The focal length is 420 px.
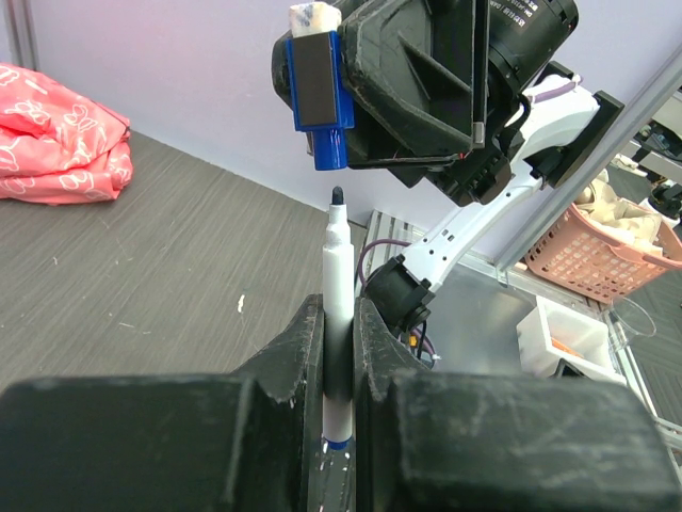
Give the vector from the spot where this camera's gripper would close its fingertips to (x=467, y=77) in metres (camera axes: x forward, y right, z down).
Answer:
(0.009, 0.050, -0.086)

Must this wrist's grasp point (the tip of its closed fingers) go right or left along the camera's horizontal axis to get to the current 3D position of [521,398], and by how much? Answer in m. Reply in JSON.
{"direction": "right", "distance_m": 0.017}

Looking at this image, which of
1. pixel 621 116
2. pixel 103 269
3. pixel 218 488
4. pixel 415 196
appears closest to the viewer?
pixel 218 488

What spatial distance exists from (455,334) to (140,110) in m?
0.726

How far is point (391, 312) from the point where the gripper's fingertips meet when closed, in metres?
0.394

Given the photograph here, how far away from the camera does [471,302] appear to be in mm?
780

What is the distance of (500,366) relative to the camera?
2.273ft

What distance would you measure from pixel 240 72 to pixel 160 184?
0.239 metres

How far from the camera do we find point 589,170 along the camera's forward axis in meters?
0.713

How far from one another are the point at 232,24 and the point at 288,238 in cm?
36.2

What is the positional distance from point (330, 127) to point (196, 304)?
517 millimetres

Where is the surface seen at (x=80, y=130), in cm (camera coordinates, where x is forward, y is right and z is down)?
(62.7, -39.7, -19.3)

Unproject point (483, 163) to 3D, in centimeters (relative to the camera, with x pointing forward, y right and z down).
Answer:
(29.5, 10.1, -6.7)

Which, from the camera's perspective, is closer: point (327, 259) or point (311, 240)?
point (327, 259)

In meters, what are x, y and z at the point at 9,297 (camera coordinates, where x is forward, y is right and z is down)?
(0.490, -0.395, 0.047)

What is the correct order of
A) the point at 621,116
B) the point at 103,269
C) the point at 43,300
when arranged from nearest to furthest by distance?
the point at 43,300, the point at 103,269, the point at 621,116

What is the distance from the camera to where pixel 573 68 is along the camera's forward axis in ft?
2.074

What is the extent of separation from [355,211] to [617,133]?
0.479 meters

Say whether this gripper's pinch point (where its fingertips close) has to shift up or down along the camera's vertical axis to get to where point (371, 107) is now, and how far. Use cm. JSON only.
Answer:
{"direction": "up", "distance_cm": 5.8}

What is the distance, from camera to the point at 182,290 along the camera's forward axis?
58.2 cm

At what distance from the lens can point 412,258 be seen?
0.537 meters

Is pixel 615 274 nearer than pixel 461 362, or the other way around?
pixel 461 362

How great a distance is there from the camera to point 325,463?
0.488 meters

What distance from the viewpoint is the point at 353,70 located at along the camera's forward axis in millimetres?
100

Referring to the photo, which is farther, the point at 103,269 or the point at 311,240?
the point at 311,240

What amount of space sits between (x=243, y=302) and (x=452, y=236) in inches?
12.05

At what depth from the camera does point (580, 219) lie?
0.787 m
